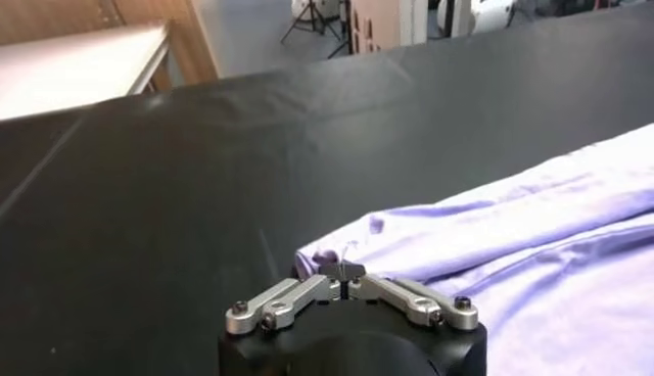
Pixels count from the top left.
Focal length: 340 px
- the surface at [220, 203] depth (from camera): 0.399 m
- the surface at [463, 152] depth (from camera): 0.391 m
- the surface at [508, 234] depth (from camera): 0.275 m
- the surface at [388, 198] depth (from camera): 0.357 m
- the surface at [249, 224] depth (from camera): 0.364 m
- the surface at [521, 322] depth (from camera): 0.235 m
